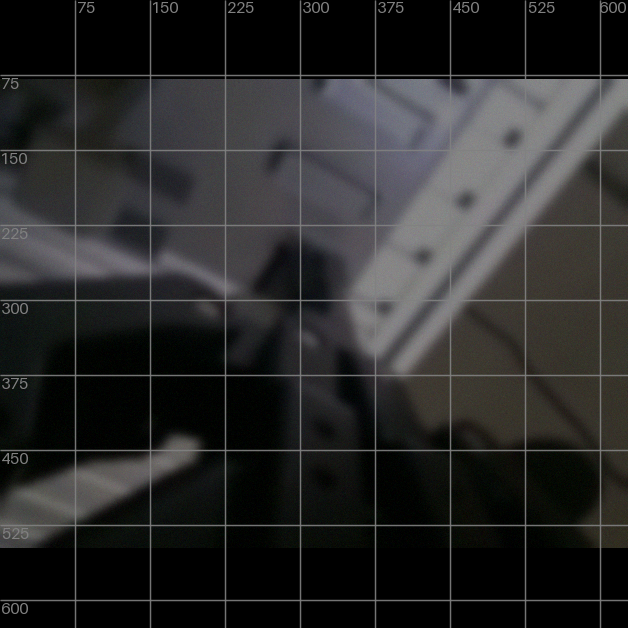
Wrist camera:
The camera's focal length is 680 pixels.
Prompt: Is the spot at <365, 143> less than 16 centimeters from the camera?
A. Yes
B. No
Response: B. No

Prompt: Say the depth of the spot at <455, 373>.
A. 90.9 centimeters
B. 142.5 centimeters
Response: B. 142.5 centimeters

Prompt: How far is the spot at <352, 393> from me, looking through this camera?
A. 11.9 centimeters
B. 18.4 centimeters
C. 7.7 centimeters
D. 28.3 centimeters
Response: A. 11.9 centimeters

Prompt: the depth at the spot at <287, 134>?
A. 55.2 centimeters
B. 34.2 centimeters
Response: B. 34.2 centimeters

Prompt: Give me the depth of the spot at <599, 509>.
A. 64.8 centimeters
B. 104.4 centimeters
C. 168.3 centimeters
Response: C. 168.3 centimeters

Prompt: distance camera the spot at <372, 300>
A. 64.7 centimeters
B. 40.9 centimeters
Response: B. 40.9 centimeters

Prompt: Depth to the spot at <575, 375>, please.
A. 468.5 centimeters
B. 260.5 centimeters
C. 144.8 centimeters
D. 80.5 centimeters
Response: C. 144.8 centimeters

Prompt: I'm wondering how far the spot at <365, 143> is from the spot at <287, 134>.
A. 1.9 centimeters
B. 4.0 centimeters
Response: B. 4.0 centimeters

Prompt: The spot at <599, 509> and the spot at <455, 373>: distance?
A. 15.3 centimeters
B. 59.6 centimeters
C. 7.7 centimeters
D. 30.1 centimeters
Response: B. 59.6 centimeters

